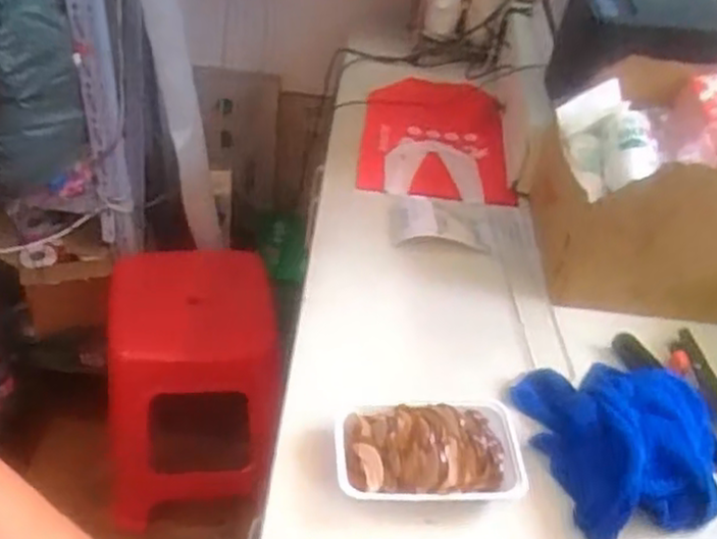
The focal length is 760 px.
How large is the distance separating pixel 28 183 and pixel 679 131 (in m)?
1.045

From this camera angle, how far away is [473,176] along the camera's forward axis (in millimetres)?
1098

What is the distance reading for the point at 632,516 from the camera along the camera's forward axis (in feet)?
2.160

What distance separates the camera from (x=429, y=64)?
50.37 inches

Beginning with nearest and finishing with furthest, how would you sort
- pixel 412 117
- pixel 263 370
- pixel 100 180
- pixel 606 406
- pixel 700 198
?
pixel 606 406, pixel 700 198, pixel 412 117, pixel 263 370, pixel 100 180

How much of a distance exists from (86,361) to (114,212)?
0.318m

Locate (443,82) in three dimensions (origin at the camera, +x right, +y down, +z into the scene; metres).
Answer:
(0.121, -0.276, 1.258)

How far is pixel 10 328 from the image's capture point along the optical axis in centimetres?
146.9

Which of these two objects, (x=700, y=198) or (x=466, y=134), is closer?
(x=700, y=198)

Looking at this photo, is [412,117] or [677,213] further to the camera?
[412,117]

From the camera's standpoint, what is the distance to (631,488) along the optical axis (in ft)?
2.176

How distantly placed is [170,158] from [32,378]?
537mm

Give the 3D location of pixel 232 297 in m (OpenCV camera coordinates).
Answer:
(-0.224, 0.053, 1.306)

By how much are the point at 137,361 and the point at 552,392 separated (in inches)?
29.59

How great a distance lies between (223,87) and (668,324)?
3.567ft

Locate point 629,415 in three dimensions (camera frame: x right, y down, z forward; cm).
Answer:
(23.8, 13.4, 69.0)

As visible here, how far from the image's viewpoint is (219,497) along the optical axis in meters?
1.401

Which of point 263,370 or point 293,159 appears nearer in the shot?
point 263,370

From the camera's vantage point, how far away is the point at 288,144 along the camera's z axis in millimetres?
1654

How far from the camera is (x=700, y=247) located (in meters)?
0.828

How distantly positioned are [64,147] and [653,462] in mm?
1072

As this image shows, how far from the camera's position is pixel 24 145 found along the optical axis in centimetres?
128.9

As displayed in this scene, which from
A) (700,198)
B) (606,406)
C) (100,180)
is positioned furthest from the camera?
(100,180)
